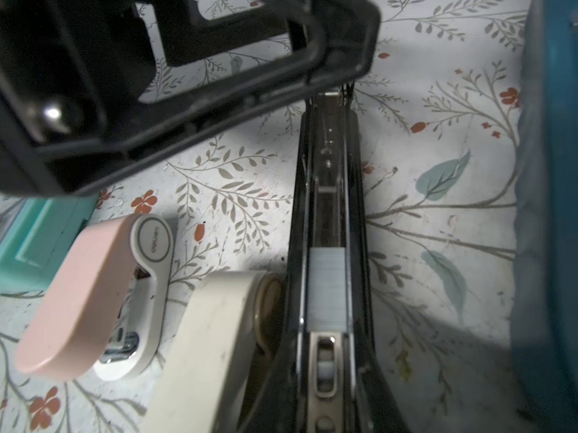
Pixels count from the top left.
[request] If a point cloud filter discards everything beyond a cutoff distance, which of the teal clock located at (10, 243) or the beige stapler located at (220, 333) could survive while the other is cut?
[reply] the beige stapler
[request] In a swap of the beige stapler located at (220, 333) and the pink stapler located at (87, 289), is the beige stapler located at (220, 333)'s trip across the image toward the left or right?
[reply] left
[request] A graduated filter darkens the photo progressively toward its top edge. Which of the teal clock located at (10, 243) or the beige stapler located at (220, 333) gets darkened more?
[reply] the teal clock
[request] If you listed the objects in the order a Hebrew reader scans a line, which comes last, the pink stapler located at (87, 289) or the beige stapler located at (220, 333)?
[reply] the pink stapler
